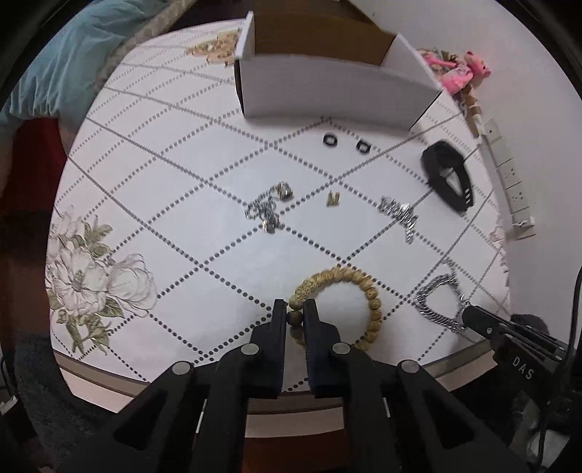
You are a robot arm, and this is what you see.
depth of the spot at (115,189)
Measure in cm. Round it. 16 centimetres
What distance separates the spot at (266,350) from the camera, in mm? 75 millimetres
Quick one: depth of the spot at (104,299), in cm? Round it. 14 centimetres
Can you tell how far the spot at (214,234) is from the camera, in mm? 160 millimetres
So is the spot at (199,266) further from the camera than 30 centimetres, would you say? No
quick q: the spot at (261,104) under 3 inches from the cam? No
